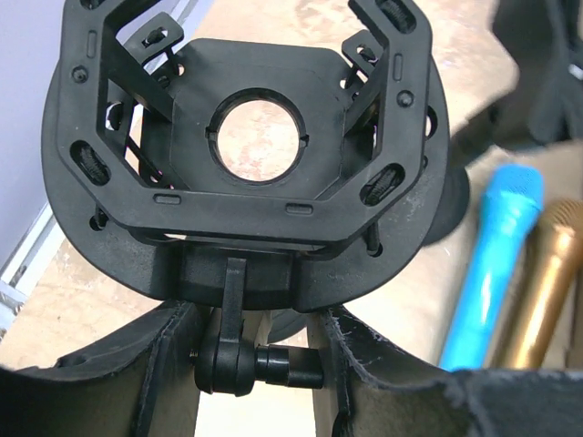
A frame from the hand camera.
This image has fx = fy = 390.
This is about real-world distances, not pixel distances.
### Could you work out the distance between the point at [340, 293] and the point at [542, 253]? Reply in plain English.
Around 31.5 cm.

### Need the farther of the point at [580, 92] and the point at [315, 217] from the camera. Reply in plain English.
The point at [580, 92] is further away.

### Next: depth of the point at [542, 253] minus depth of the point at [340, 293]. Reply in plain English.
It's 23.9 cm farther away.

